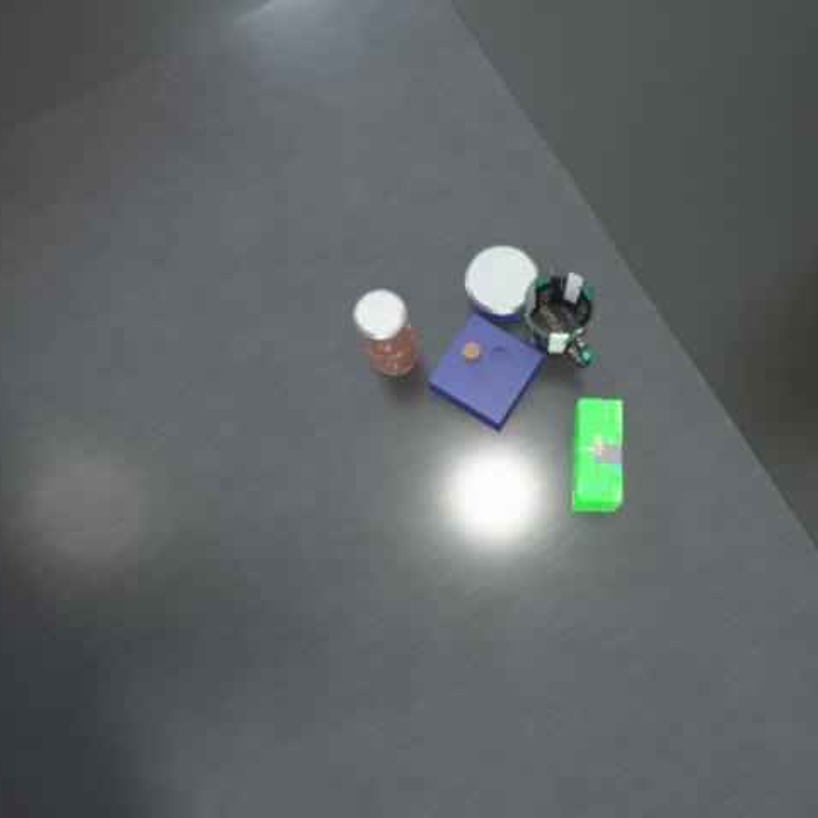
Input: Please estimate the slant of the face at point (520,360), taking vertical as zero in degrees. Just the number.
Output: 90
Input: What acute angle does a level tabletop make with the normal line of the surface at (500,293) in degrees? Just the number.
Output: 90
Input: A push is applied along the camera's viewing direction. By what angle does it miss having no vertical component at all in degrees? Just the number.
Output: 74
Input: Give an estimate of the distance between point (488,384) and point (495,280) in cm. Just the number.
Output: 12.5
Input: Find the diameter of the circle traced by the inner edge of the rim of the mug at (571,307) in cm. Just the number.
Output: 7.3
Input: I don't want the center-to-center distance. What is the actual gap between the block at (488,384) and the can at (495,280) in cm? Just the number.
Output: 1.2
